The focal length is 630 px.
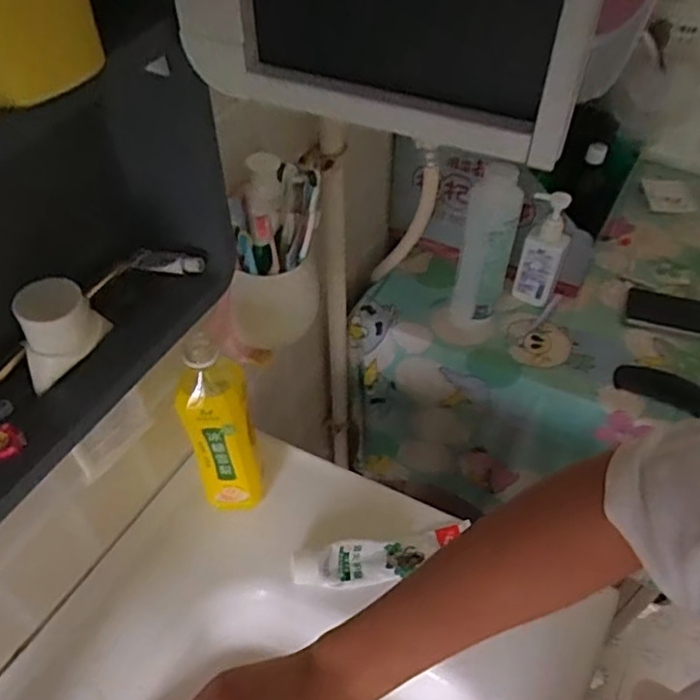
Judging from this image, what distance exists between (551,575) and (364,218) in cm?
76.5

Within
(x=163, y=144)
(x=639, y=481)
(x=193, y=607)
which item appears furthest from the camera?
(x=193, y=607)

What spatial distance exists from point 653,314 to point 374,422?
1.421ft

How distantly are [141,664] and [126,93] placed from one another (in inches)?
18.42

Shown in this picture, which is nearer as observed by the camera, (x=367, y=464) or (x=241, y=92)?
(x=241, y=92)

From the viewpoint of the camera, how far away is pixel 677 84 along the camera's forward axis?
101.5 centimetres

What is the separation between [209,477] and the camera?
0.624 metres

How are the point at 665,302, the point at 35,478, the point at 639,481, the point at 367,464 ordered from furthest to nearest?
the point at 367,464, the point at 665,302, the point at 35,478, the point at 639,481

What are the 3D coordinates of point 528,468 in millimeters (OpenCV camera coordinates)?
(263, 182, 912)

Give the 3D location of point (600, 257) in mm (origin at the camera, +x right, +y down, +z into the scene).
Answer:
(382, -126, 1013)

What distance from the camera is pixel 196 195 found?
483 millimetres

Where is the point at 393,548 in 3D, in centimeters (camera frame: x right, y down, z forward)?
(4.4, 20.4, 60.9)

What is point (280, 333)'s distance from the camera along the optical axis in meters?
0.704

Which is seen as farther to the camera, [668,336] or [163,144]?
[668,336]

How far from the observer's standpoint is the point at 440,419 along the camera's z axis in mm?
954

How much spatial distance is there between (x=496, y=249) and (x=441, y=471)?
1.257 feet

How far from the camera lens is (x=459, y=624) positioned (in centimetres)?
36.3

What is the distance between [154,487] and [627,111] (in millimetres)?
866

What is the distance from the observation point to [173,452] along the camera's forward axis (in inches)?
25.62

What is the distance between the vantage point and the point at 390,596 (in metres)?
0.373

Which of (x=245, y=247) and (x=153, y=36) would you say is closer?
(x=153, y=36)

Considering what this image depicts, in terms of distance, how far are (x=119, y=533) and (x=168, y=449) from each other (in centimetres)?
9.9

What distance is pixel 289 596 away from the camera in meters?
0.591
